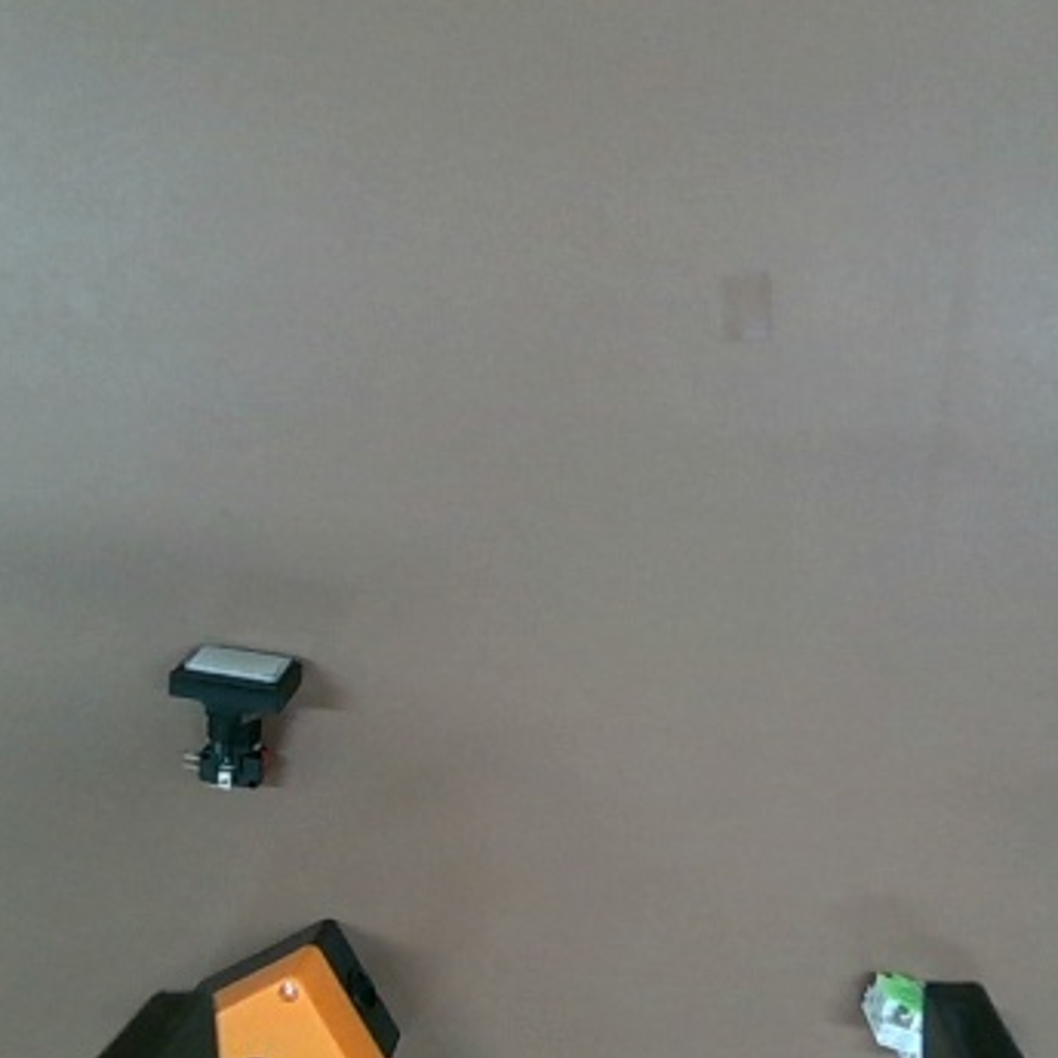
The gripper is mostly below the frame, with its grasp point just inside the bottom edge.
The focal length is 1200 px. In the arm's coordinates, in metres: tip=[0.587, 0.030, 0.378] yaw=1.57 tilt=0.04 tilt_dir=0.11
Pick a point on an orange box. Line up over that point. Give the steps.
Orange box: at (296, 1053)
Where the gripper would land: (627, 591)
Offset right in the picture ≈ -0.143 m
Offset up in the picture ≈ -0.184 m
Picture right, in the arm's axes = (cos(yaw), sin(yaw)) = (cos(1.57), sin(1.57)) = (0.001, 1.000)
Picture up, in the arm's axes = (-sin(yaw), cos(yaw)) = (-1.000, 0.001)
Move = offset right × picture right + offset up × picture up = -0.143 × (0.001, 1.000) + (-0.184) × (-1.000, 0.001) = (0.184, -0.143) m
Goal = tip + move = (0.587, 0.030) + (0.184, -0.143) = (0.771, -0.113) m
Distance to move = √(0.184² + (-0.143)²) = 0.233 m
Lined up before moving (within 0.02 m)? 0.233 ≥ 0.02, so no
